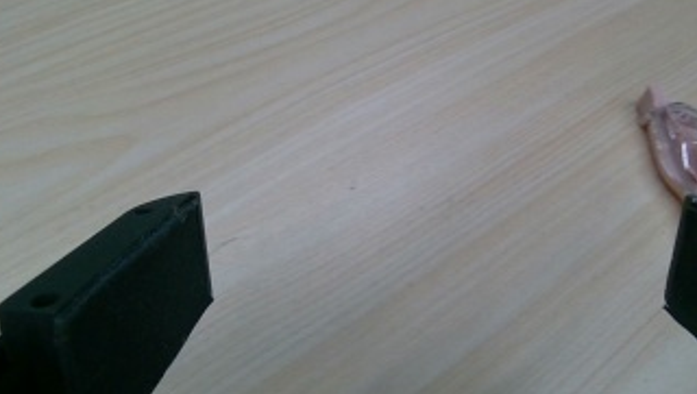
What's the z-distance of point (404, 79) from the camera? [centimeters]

Approximately 20.3 centimeters.

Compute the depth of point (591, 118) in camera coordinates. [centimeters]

About 19.1 centimeters.

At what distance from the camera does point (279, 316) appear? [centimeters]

About 14.8 centimeters.

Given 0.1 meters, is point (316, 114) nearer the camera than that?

No

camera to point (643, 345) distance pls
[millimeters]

Looks like 139 millimeters.

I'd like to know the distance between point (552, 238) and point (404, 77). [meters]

roughly 0.093 meters

